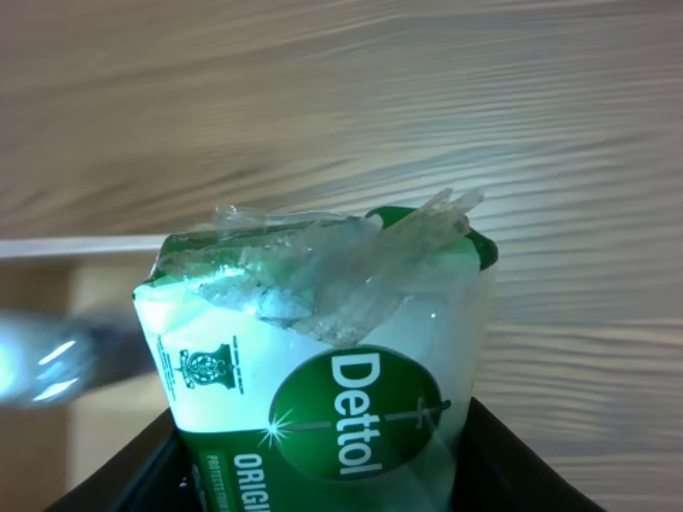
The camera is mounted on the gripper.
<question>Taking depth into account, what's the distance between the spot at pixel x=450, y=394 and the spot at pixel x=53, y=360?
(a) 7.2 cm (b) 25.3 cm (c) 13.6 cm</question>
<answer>b</answer>
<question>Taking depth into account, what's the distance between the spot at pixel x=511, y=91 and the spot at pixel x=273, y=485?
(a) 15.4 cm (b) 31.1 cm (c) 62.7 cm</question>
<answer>b</answer>
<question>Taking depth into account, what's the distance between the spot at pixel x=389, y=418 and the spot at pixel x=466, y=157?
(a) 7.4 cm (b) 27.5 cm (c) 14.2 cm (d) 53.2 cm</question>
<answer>b</answer>
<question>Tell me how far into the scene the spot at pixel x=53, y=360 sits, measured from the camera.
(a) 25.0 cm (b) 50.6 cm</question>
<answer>a</answer>
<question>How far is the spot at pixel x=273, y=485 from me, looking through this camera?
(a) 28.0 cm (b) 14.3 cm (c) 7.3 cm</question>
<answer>c</answer>
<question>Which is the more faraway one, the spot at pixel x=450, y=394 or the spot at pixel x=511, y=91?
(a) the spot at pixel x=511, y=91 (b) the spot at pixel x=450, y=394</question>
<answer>a</answer>
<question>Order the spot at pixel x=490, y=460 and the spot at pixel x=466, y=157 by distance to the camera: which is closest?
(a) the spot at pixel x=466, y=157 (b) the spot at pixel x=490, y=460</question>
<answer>b</answer>
